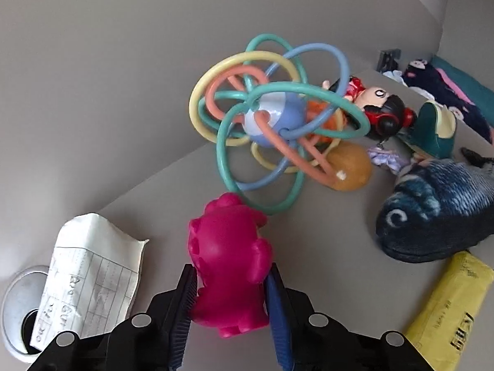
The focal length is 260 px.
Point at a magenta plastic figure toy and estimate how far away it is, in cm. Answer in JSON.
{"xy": [230, 257], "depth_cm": 10.3}
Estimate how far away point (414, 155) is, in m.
0.197
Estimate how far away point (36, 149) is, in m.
0.105
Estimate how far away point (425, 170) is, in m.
0.128
